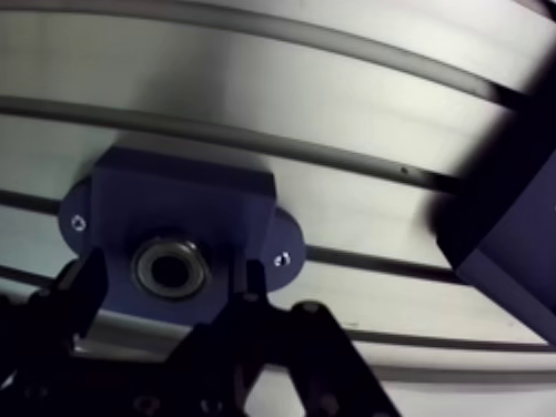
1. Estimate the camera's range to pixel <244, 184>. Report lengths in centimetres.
17.2 cm or so.
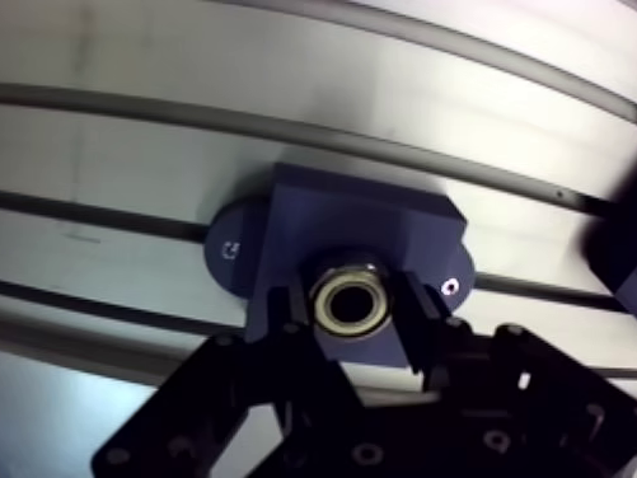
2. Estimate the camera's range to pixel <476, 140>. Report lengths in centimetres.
19.1 cm or so.
